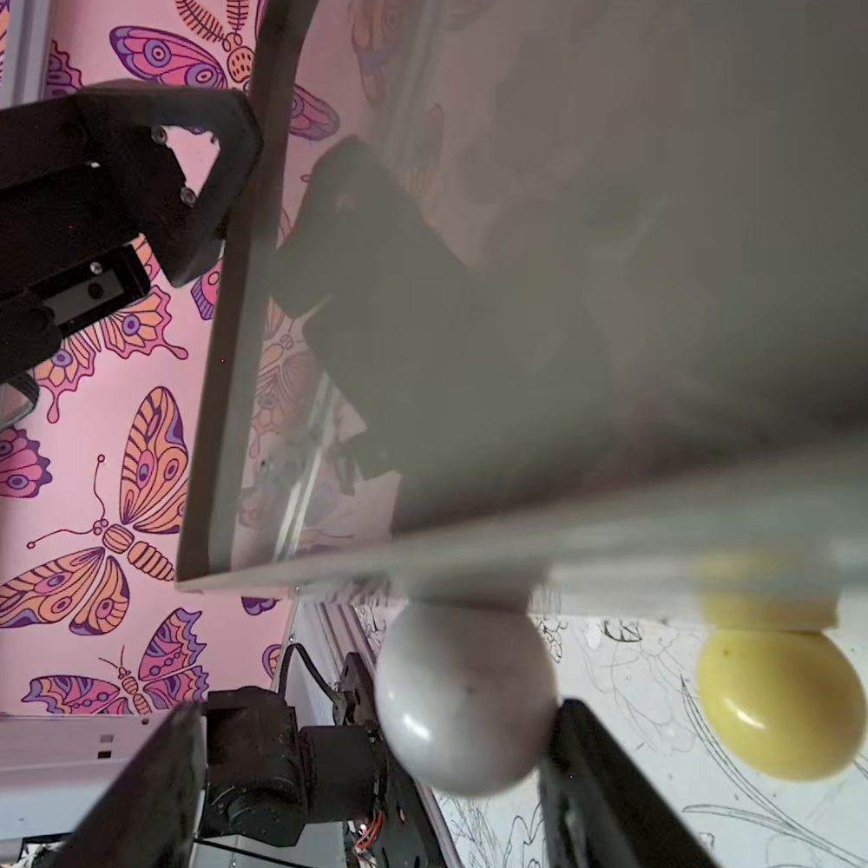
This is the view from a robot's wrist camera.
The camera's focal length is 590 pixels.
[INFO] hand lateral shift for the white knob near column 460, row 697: 1 cm right
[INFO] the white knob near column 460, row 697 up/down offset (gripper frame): 2 cm up
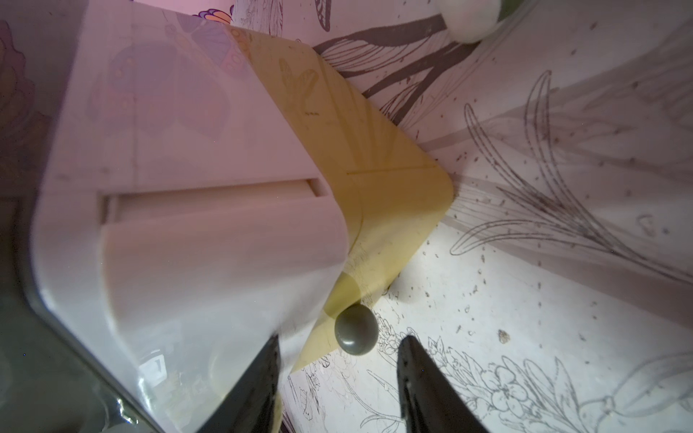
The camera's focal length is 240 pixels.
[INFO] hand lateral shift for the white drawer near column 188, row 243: 4 cm left
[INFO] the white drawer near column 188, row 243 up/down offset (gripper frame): 6 cm up
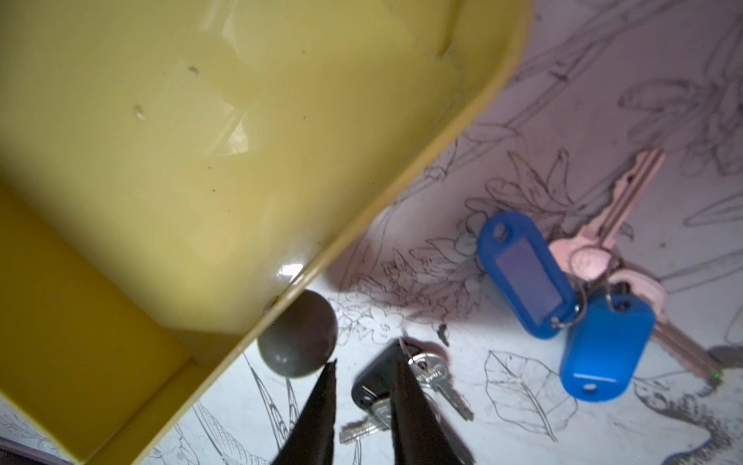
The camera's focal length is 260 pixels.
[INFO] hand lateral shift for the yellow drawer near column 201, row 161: 7 cm left
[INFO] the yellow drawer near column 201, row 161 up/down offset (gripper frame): 6 cm up
